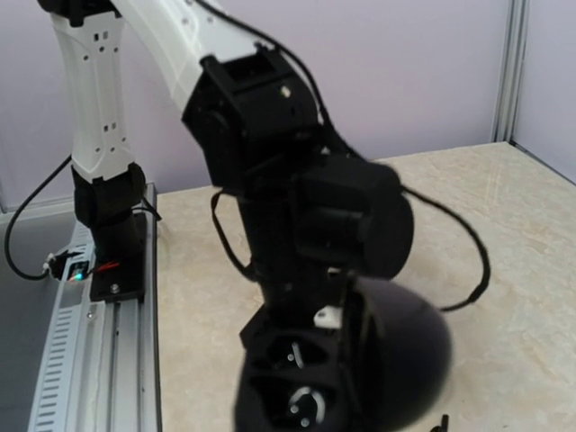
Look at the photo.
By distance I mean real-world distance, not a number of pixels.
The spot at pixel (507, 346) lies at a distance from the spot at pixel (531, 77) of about 24.4 inches.
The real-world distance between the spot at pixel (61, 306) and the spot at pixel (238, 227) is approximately 10.6 inches.
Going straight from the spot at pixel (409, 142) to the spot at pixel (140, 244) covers 22.4 inches.
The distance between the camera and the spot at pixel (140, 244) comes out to 24.5 inches.
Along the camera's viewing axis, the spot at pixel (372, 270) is 10.4 inches out.
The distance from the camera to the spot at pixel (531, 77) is 32.6 inches.
